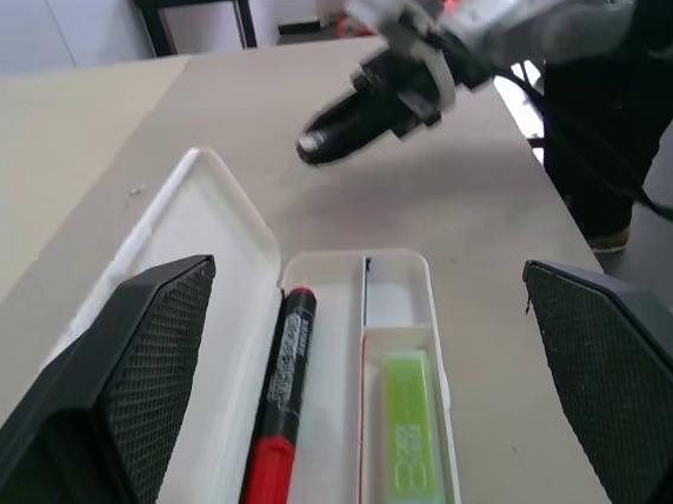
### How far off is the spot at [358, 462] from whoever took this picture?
20 cm

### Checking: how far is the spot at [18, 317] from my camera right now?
31 cm

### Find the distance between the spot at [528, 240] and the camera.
31 cm

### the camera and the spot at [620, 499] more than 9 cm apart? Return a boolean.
false

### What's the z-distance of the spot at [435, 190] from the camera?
36 cm

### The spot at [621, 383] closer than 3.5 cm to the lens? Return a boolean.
false

